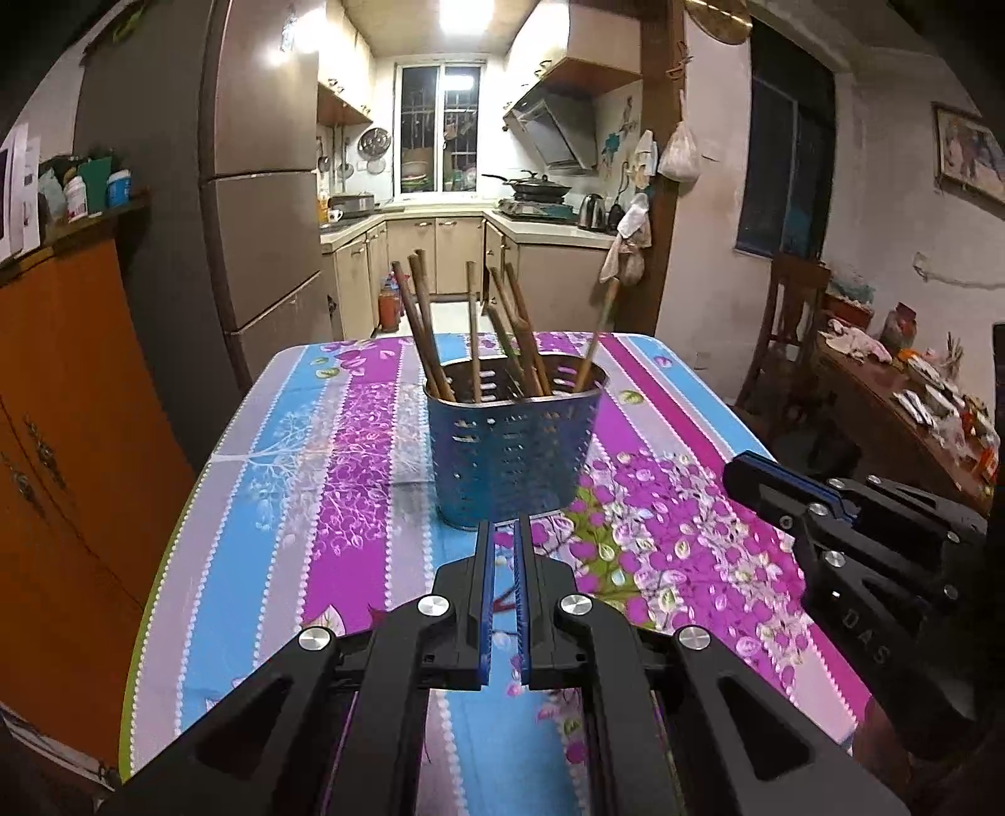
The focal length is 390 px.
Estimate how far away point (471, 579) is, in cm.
8.4
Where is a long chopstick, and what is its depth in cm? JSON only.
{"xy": [476, 375], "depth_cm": 33.0}
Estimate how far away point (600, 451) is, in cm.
46.4
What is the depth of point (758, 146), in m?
1.102
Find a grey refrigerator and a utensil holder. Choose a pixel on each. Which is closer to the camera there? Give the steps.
Grey refrigerator: pixel (225, 171), depth ≈ 50.8 cm
Utensil holder: pixel (507, 457), depth ≈ 31.5 cm
Comparison: 31.5 < 50.8
Closer to the camera: utensil holder
